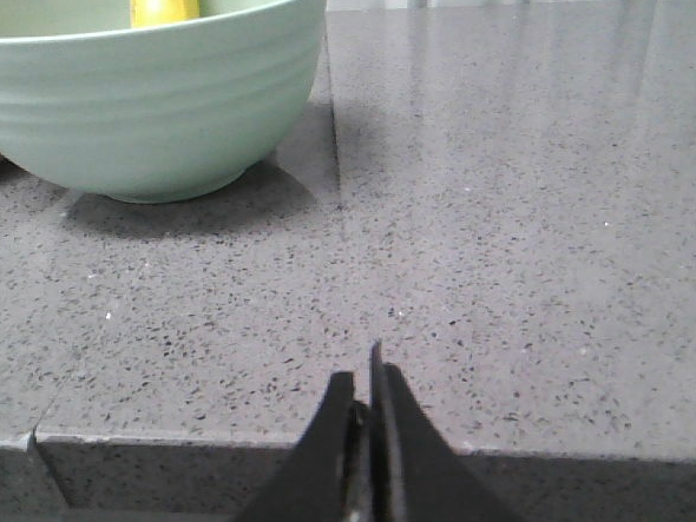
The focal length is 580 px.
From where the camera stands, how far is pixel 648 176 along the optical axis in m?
0.304

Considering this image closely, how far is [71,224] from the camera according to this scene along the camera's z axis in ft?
0.967

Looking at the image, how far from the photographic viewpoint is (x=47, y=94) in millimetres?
225

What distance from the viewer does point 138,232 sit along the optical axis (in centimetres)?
28.4

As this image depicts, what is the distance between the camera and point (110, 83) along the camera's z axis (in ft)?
0.731

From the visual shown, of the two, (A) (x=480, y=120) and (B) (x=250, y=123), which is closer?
(B) (x=250, y=123)

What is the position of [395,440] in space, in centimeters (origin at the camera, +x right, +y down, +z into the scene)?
(0.7, 2.6, 8.5)

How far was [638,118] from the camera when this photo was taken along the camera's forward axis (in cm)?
37.0

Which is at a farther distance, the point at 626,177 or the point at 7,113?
the point at 626,177

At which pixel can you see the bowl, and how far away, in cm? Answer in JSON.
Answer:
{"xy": [148, 91], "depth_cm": 22.9}

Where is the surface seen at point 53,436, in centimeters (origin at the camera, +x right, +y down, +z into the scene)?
(-9.1, 5.4, 18.3)

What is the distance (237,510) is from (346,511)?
137 mm

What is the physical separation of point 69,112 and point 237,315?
0.340 feet

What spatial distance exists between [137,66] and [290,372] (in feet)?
0.421

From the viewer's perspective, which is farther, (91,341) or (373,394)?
(91,341)

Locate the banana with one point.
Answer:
(164, 1)

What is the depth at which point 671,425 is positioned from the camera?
173mm

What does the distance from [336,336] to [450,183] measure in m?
0.133

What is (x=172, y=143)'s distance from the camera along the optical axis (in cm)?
25.0
